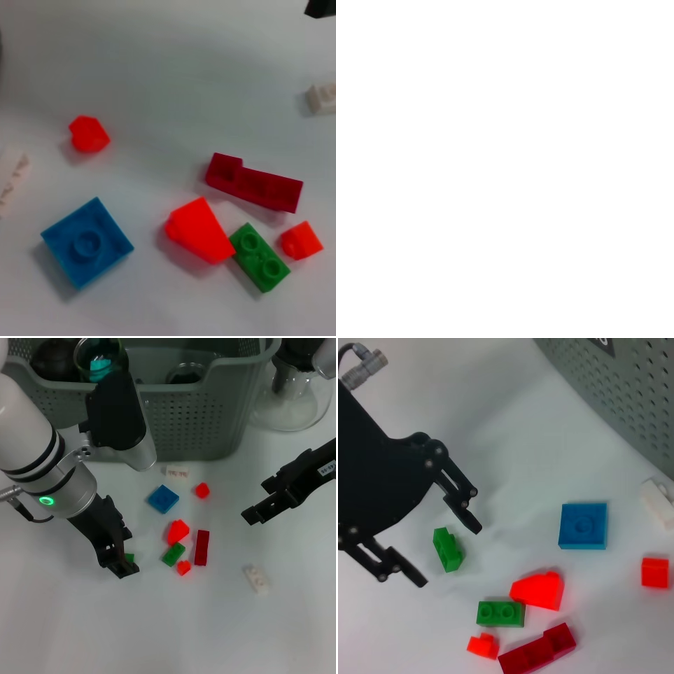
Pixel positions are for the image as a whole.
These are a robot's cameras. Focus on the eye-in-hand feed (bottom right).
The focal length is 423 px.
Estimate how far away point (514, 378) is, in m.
0.39
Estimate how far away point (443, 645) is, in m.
0.30
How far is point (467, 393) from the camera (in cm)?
40.3
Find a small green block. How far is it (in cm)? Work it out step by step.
Pixel: (447, 549)
Edges: (438, 528), (456, 569)
Apparent size = sqrt((456 - 438)^2 + (569 - 528)^2) = 45 px
Actual size ≈ 3.5 cm
Depth = focal length * actual size / apparent size = 423 * 3.5 / 45 = 32.9 cm
